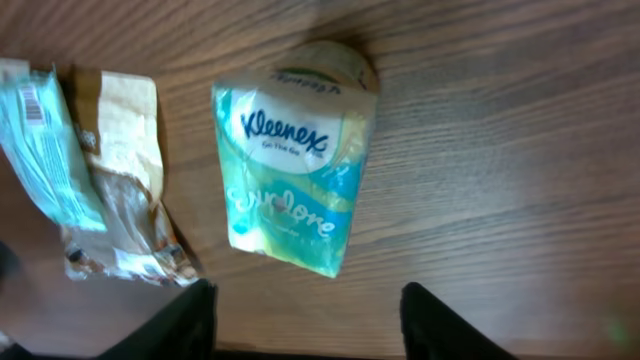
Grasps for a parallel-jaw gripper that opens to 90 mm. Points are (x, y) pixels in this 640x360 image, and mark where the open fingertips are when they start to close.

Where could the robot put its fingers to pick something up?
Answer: [[216, 169], [408, 184]]

